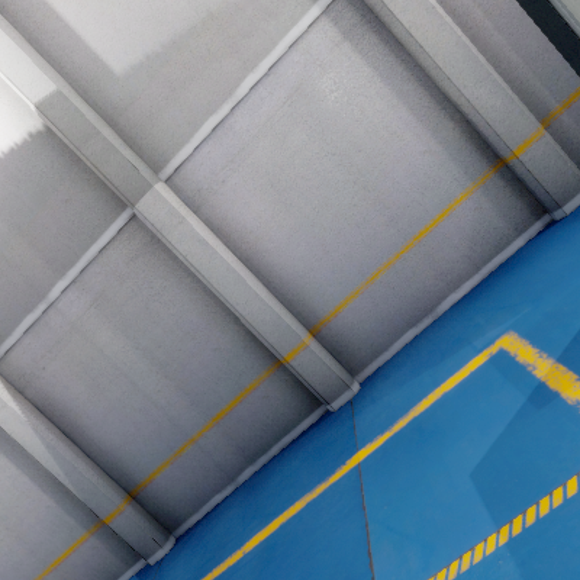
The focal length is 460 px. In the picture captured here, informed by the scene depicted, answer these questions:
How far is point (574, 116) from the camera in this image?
19.4 feet

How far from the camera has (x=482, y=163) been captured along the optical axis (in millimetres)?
6096

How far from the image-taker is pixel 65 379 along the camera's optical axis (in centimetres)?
713

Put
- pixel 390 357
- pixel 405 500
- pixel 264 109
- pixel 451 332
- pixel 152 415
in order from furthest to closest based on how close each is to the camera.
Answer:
pixel 152 415 > pixel 390 357 > pixel 264 109 > pixel 451 332 > pixel 405 500

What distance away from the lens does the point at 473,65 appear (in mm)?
5685

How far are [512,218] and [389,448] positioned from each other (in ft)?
11.7

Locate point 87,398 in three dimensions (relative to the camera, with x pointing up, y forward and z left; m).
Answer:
(-1.68, 7.17, 3.13)

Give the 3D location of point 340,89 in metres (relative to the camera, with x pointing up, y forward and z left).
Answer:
(2.60, 6.07, -0.65)

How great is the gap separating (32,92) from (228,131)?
259 centimetres

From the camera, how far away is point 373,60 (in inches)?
235

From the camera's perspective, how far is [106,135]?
6194 mm

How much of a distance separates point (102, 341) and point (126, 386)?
781mm

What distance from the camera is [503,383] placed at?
4103 millimetres

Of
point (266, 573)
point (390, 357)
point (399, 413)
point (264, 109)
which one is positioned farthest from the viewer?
point (390, 357)

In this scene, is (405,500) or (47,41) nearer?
(405,500)

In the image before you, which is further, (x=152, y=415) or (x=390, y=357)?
(x=152, y=415)

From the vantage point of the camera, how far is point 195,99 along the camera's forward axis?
623 centimetres

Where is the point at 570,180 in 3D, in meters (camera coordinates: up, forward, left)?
(1.37, 5.83, -3.52)

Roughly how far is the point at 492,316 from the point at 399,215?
186cm

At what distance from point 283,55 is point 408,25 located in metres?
1.57

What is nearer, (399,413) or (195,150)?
(399,413)

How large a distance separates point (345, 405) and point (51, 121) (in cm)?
554

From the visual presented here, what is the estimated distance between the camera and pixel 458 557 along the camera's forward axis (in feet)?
9.76
